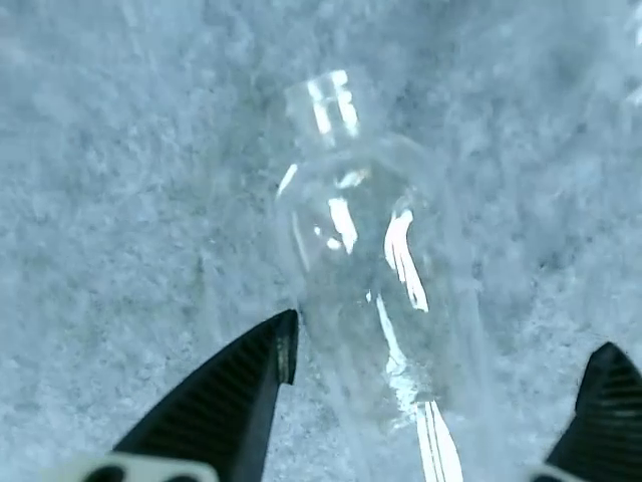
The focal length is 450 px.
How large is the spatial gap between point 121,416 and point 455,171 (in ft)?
0.454

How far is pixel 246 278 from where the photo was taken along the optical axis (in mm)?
134

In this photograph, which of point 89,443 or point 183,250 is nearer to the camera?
point 183,250

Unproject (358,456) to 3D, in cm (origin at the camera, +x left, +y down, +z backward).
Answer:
(-0.9, 7.4, -15.6)

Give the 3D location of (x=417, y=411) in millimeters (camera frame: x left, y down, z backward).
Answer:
(-28, 55, -146)

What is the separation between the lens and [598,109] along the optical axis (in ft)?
0.360

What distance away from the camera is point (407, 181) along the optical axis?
12.0cm

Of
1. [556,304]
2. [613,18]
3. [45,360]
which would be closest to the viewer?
[613,18]

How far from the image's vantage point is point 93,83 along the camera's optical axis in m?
0.117

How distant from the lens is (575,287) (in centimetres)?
12.6

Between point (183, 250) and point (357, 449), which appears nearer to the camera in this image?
point (183, 250)

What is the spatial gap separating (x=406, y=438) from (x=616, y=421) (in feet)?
0.262

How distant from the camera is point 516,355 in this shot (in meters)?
0.136

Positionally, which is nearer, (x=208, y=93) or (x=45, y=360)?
(x=208, y=93)

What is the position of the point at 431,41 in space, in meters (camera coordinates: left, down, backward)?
(-0.024, -0.047, -0.107)

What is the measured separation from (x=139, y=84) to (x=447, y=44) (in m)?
0.077

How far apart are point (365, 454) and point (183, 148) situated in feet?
0.379

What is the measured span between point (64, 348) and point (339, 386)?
91 millimetres

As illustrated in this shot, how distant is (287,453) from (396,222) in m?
0.092

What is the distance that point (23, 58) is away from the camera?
0.381 ft

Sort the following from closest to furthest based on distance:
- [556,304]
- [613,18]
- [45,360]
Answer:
[613,18], [556,304], [45,360]

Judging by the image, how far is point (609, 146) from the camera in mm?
112

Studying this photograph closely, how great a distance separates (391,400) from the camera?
14.6 centimetres
